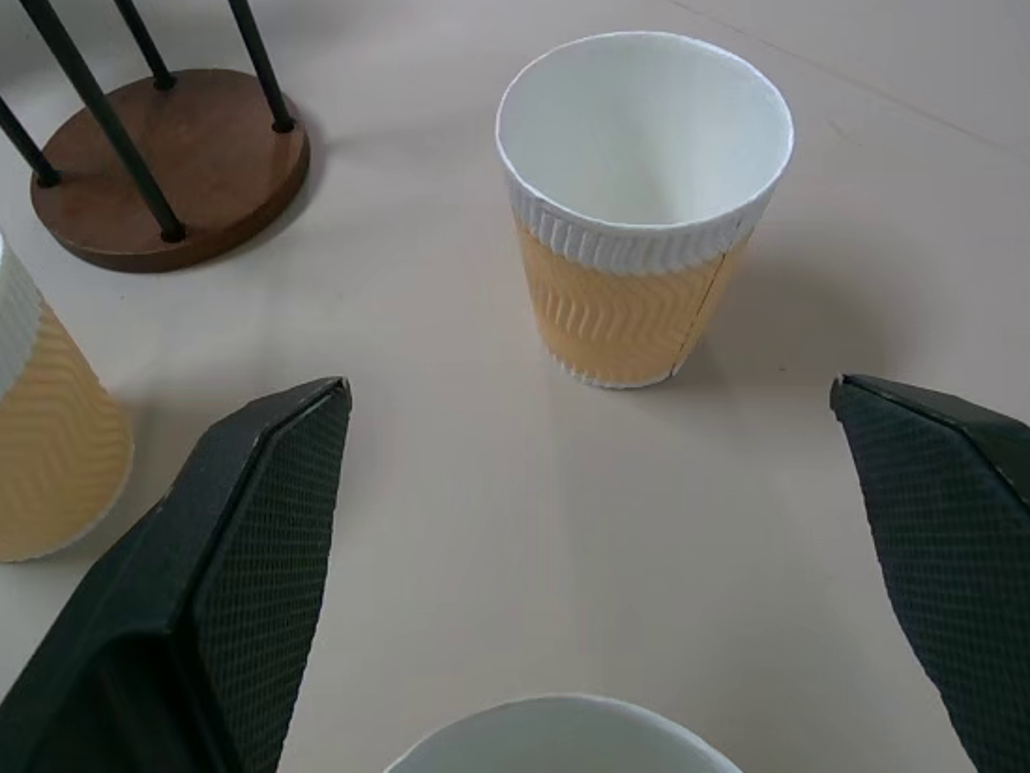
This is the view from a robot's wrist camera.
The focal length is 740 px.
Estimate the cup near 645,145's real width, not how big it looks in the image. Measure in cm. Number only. 7
